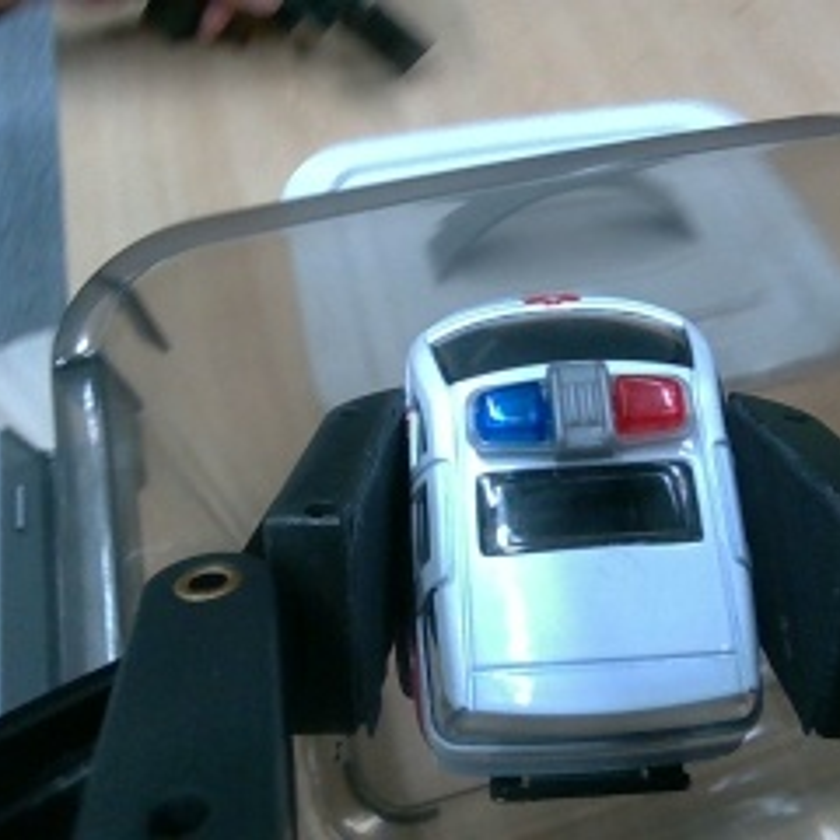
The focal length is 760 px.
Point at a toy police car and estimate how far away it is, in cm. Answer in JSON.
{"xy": [586, 561], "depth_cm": 8.4}
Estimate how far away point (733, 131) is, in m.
0.213
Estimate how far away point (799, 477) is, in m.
0.082
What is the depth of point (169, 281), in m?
0.181
